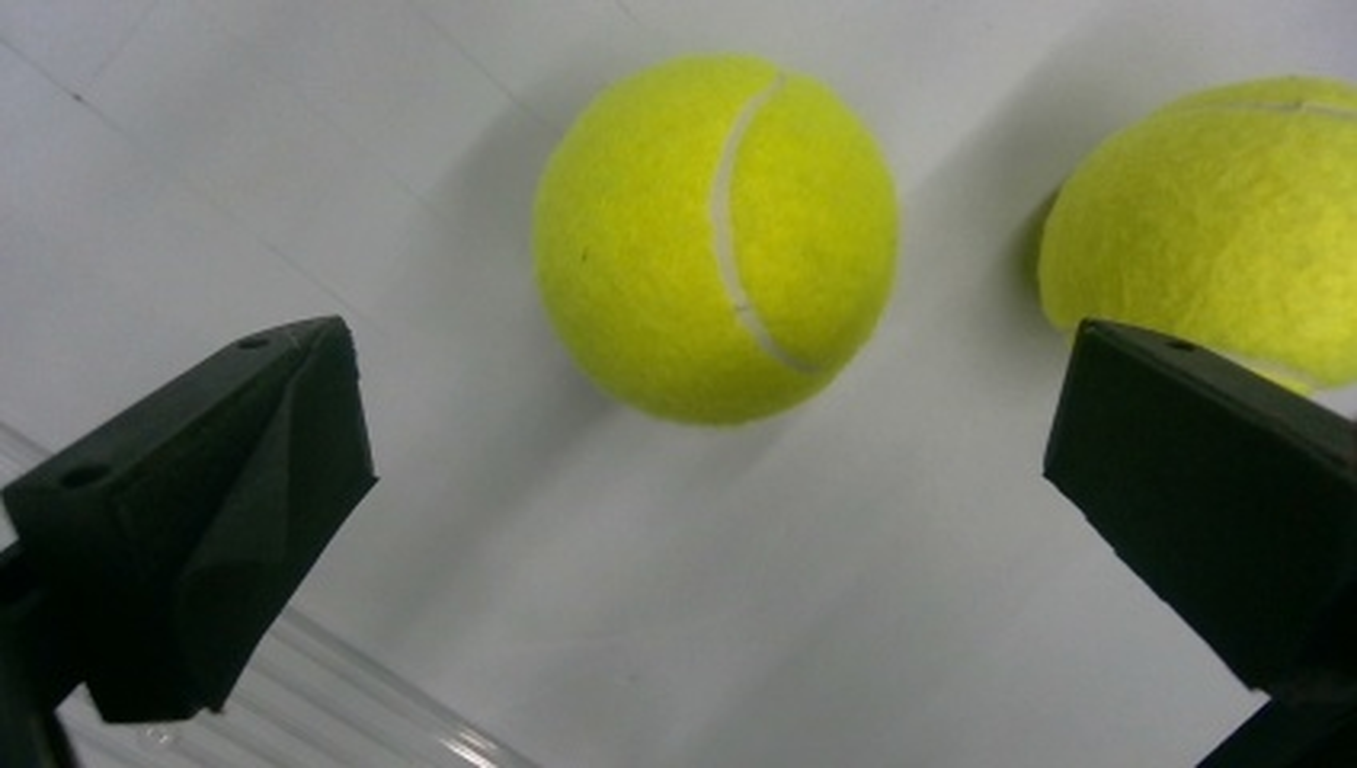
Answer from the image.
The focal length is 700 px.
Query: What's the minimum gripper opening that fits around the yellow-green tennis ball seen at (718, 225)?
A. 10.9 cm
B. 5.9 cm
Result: B
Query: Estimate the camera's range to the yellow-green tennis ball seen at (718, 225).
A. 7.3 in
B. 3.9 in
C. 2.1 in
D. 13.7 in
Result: B
